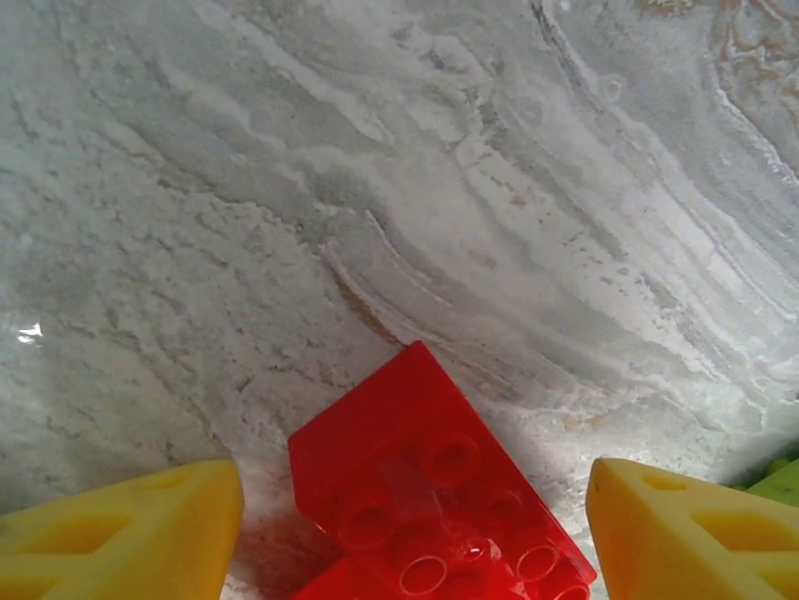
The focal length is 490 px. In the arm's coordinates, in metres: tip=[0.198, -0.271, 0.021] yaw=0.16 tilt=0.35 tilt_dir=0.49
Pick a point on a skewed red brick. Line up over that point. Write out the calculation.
Skewed red brick: pixel (373, 438)
Spot straight below the gripper: (412, 485)
Offset right in the picture ≈ -0.008 m
Offset up in the picture ≈ 0.018 m
Picture right, in the arm's axes = (cos(yaw), sin(yaw)) = (cos(0.16), sin(0.16)) = (0.987, 0.159)
Picture up, in the arm's axes = (-sin(yaw), cos(yaw)) = (-0.159, 0.987)
Move = offset right × picture right + offset up × picture up = -0.008 × (0.987, 0.159) + 0.018 × (-0.159, 0.987) = (-0.011, 0.016) m
New position = tip + move = (0.198, -0.271) + (-0.011, 0.016) = (0.187, -0.255) m
Length of the move = √((-0.011)² + 0.016²) = 0.019 m
Lined up to begin with (within 0.02 m)? 0.019 < 0.02, so yes
